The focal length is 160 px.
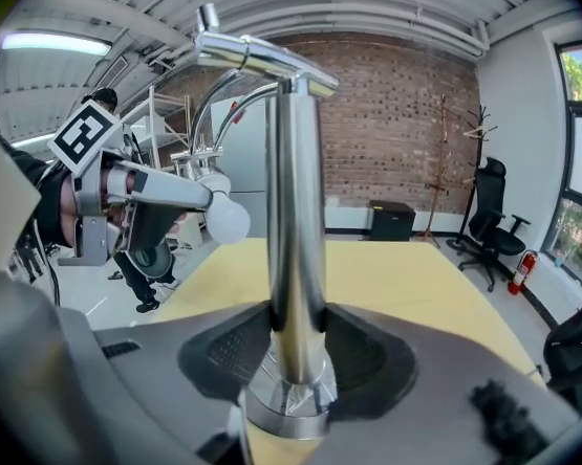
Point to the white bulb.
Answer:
[227,219]

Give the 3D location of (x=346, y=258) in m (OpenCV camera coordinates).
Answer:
(0.133, 0.063, 0.362)

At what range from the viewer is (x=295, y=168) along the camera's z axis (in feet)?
0.232

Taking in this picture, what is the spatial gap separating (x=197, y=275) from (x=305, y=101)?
0.370 metres

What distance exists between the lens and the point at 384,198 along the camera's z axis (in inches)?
68.23

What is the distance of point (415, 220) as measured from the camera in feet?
5.733

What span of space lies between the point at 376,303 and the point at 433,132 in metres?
2.240

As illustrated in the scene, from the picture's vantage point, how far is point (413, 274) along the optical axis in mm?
283

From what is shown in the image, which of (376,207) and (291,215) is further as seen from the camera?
(376,207)

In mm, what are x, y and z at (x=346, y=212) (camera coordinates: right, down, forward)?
(702, -257, 1904)

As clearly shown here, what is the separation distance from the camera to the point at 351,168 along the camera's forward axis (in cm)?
166.7

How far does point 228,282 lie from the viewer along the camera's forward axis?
305 millimetres

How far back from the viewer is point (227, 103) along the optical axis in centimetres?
107.0

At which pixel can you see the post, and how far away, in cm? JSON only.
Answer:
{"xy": [296, 219], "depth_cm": 7.4}

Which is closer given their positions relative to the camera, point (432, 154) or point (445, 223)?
point (432, 154)

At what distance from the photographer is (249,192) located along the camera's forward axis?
55.78 inches

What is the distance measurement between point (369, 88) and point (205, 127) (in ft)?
6.953

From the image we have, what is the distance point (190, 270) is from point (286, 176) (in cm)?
185.1
